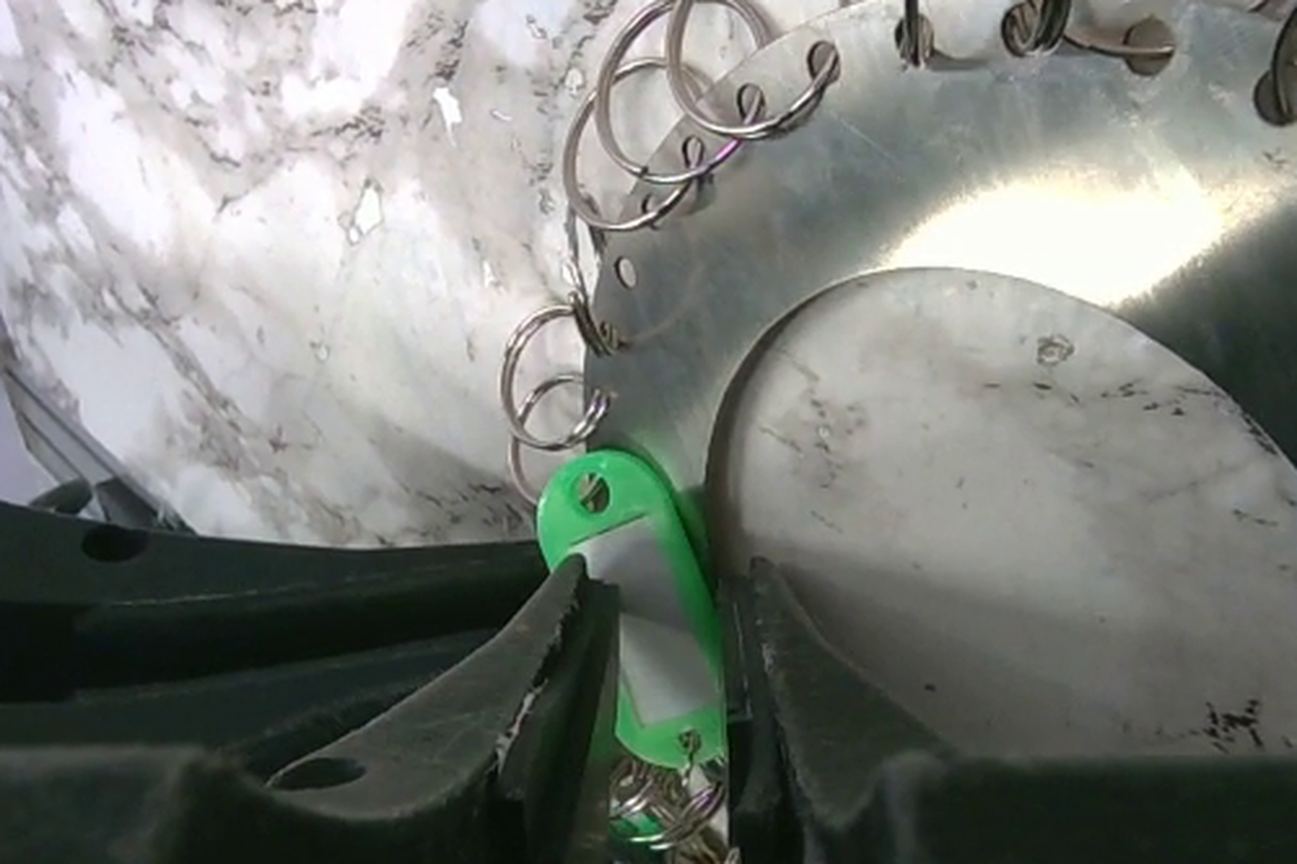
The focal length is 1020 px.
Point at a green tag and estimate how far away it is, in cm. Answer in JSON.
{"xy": [605, 507], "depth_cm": 15.0}
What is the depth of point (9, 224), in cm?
44.7
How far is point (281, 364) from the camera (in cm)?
26.3
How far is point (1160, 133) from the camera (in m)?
0.089
